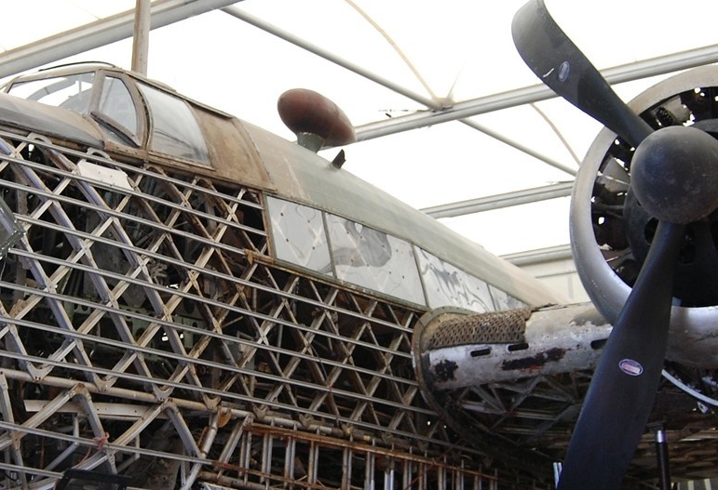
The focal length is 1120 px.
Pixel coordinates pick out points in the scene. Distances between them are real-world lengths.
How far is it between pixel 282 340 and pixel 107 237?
165 centimetres

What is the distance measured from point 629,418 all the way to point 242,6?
12572 mm

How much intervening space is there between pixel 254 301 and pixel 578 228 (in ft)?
6.82

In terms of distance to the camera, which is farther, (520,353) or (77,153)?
(520,353)

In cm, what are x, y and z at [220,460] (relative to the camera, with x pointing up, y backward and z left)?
(-130, -668, 84)

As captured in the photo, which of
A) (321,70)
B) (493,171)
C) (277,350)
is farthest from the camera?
(493,171)

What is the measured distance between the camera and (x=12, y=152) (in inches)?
236

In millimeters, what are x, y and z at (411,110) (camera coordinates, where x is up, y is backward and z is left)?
(2526, -21325, -943)

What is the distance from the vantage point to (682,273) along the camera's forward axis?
6673 millimetres

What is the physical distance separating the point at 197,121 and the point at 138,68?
2454 millimetres

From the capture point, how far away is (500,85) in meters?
20.5

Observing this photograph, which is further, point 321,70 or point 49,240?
point 321,70

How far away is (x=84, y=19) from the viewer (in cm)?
1708

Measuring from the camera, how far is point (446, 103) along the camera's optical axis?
20.8m

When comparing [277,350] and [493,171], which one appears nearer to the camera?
[277,350]

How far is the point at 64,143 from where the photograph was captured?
21.0 ft

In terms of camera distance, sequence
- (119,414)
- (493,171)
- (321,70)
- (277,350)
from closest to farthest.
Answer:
1. (119,414)
2. (277,350)
3. (321,70)
4. (493,171)

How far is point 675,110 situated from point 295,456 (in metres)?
3.21

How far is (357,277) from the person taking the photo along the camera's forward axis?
8.42 metres

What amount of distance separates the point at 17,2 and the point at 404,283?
32.9 ft

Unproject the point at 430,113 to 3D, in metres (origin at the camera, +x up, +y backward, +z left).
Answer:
(2.43, -21.16, -1.30)

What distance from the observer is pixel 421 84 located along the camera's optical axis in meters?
20.2

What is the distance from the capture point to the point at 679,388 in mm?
7280
